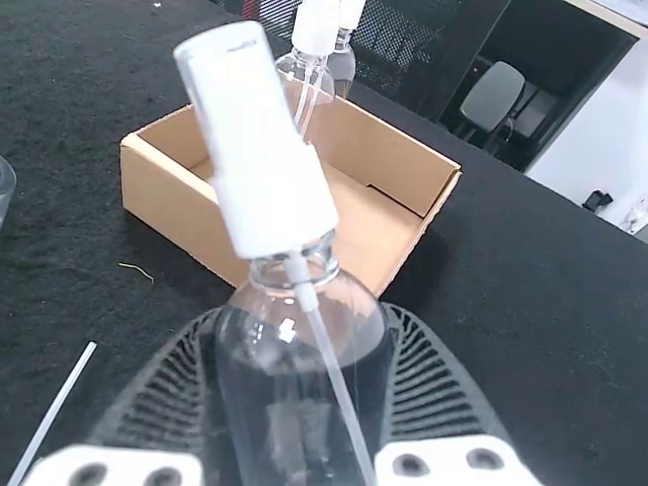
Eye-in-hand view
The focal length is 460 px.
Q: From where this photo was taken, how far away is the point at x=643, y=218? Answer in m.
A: about 1.082 metres
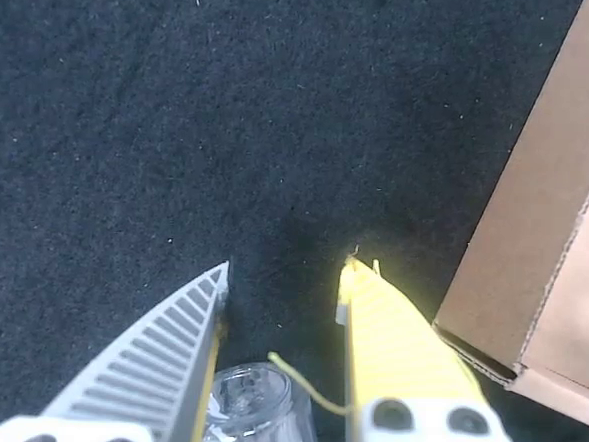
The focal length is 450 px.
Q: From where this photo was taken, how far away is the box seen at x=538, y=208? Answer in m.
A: about 0.140 metres
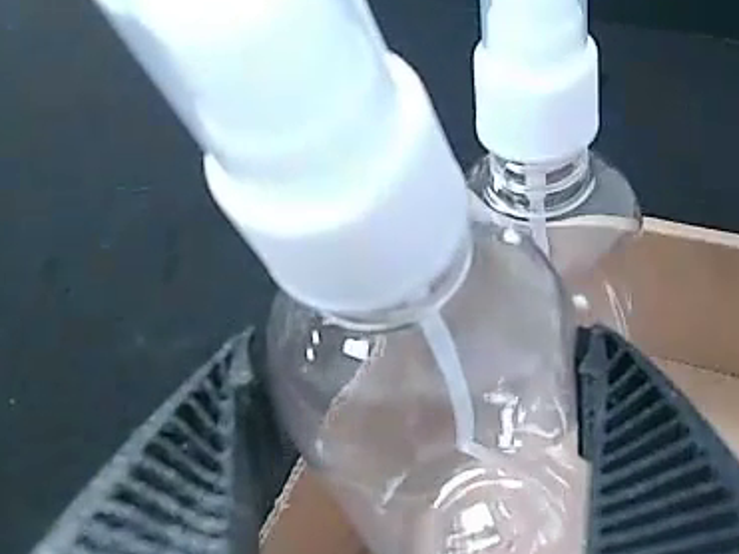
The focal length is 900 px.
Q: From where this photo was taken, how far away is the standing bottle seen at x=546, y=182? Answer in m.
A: about 0.179 metres
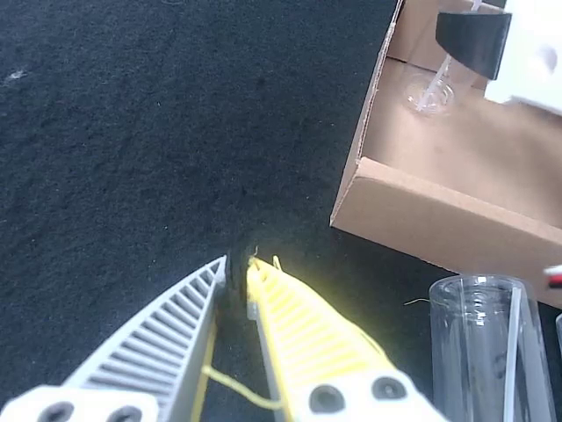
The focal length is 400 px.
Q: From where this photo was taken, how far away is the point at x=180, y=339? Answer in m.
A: about 0.095 metres
